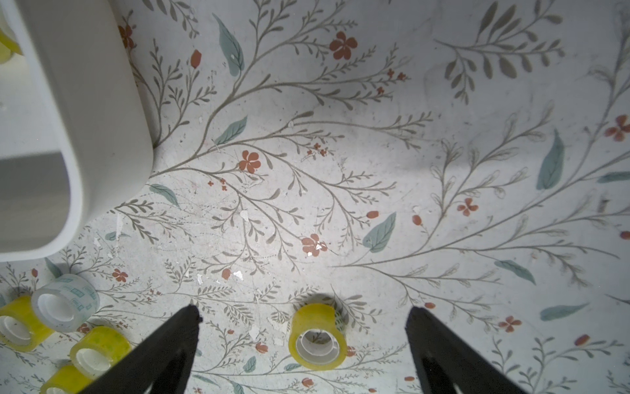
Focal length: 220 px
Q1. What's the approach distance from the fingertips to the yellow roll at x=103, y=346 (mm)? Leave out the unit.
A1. 65

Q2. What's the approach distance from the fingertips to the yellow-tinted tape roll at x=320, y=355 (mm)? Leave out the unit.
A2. 48

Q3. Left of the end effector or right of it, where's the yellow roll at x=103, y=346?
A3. left

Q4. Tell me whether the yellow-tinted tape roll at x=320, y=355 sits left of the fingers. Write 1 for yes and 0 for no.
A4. 0

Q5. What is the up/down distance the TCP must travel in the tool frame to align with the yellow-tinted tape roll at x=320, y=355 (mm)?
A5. down: 111

